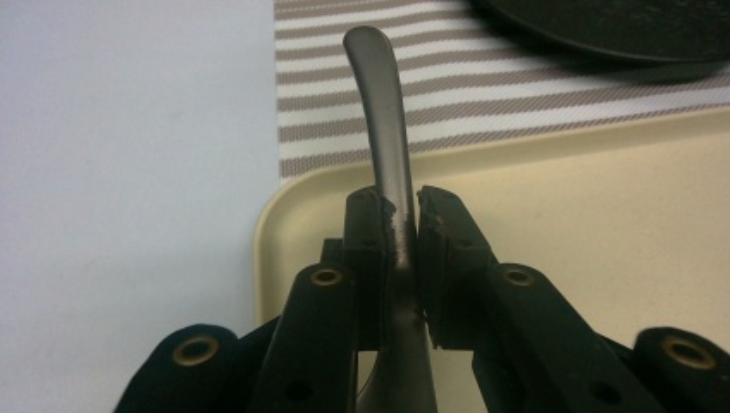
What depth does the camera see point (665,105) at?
7.9 inches

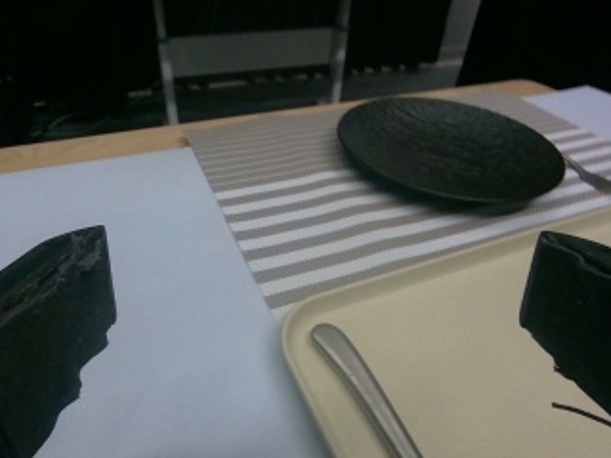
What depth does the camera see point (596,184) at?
16.0 inches

